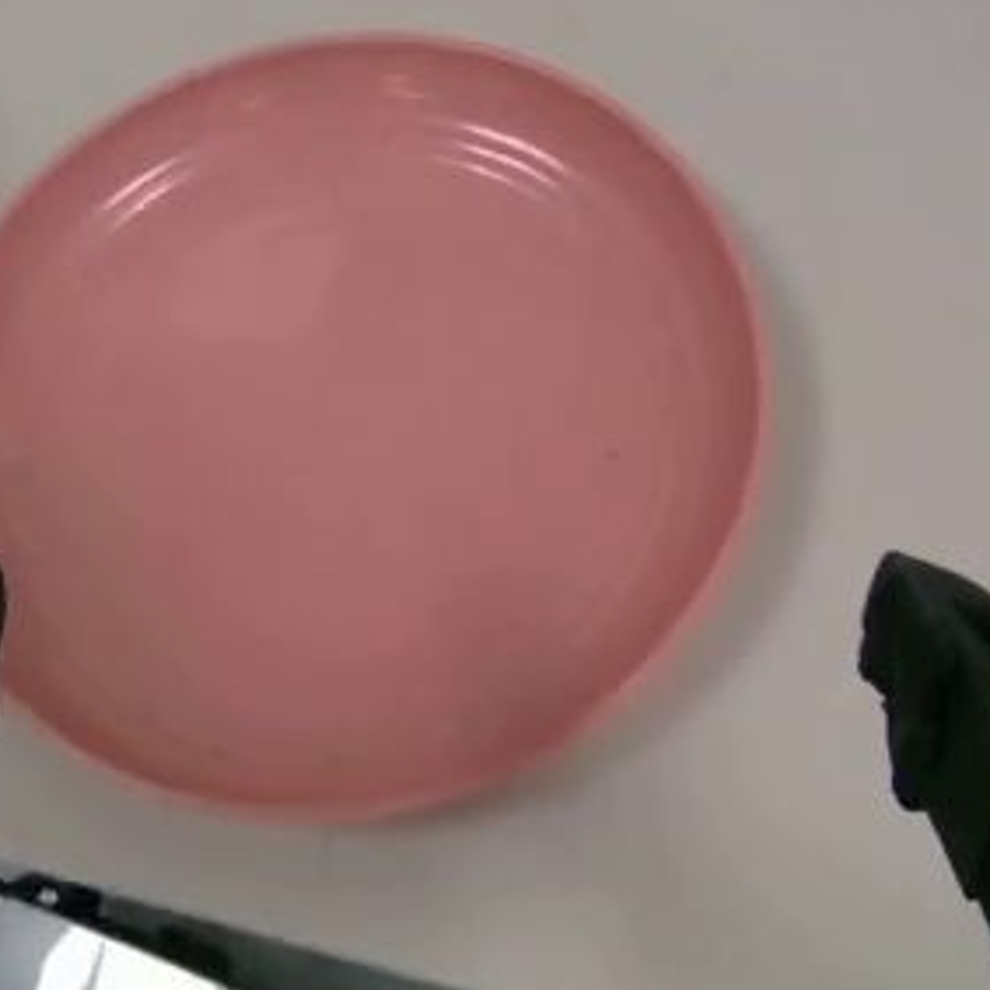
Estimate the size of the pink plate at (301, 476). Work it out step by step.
True size ≈ 17.5 cm
Endpoints: (97, 758), (582, 90)
Size in the image = √((582 - 97)² + (758 - 90)²) = 825 px
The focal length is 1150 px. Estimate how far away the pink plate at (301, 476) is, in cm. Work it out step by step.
Distance = focal length × true size / size in the image = 1150 × 17.5 / 825 = 24.4 cm
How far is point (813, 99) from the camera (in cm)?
25.8
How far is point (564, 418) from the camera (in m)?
0.24
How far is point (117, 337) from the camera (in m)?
0.27
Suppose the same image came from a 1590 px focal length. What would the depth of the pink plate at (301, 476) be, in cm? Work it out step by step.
Distance = focal length × true size / size in the image = 1590 × 17.5 / 825 = 33.7 cm
